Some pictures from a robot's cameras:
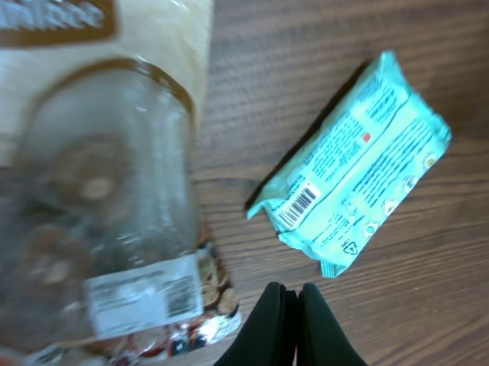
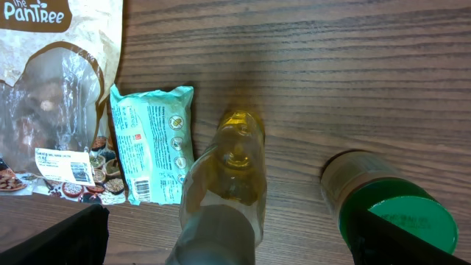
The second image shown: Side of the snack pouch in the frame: left.
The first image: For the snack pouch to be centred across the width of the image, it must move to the left.
